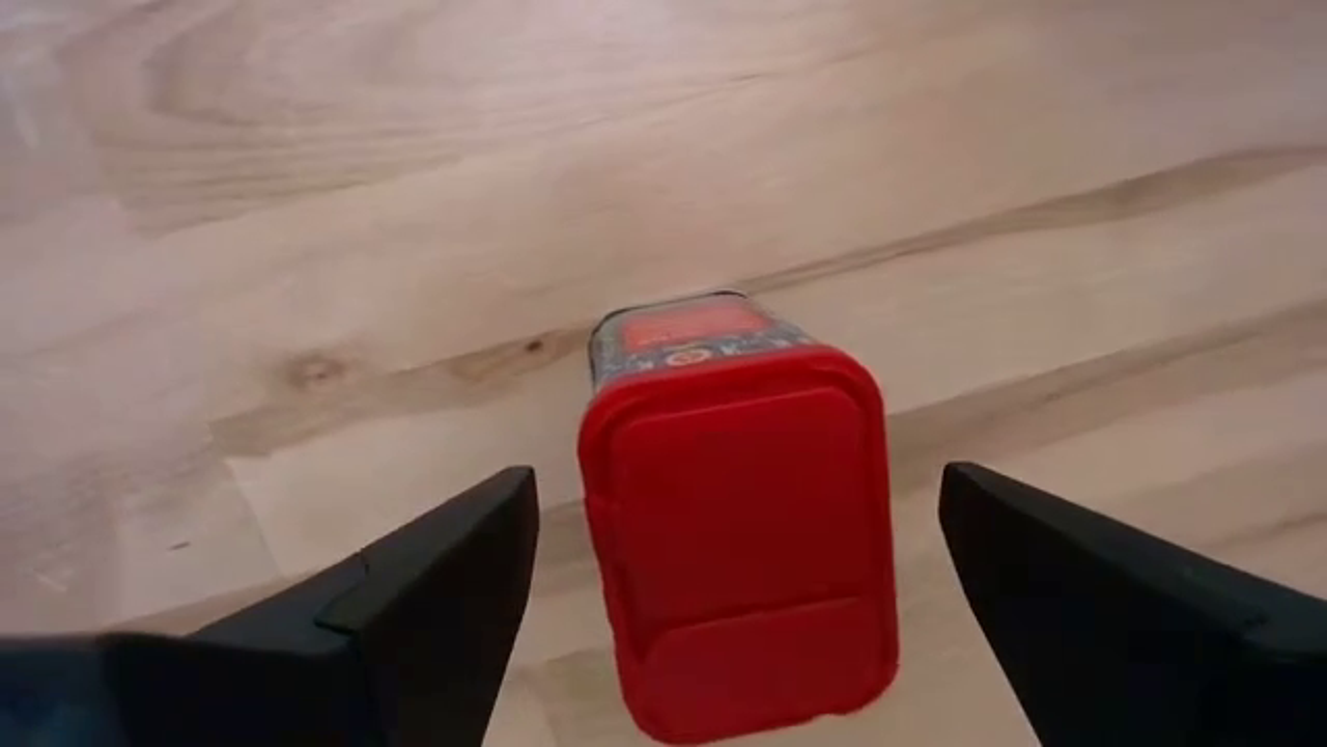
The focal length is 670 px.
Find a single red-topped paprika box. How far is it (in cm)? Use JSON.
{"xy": [730, 528], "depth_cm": 10.4}
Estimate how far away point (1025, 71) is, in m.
0.173
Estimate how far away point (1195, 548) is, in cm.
21.9
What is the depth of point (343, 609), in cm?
6.0
